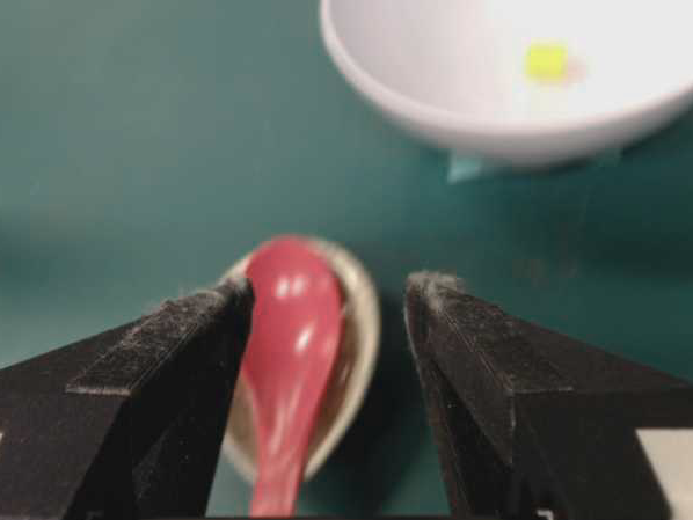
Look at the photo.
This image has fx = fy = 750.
I need the actual distance from the spot at [309, 288] to the spot at [336, 272], not the on-screen one.
about 13 mm
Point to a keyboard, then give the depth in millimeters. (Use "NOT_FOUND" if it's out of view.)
NOT_FOUND
Locate a spoon with one point. (Use "NOT_FOUND" if it's out of view.)
[289, 352]
